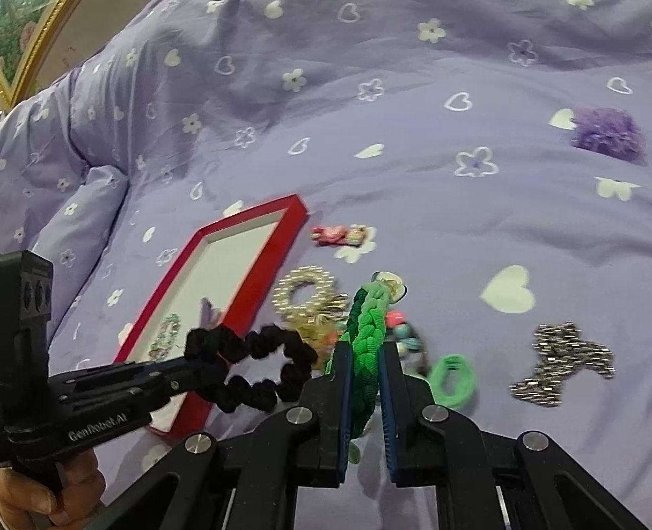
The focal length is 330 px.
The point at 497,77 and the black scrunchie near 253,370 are 46.3 cm apart.
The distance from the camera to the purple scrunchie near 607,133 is 20.5 cm.
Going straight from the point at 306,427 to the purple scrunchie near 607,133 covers 33.7 cm.
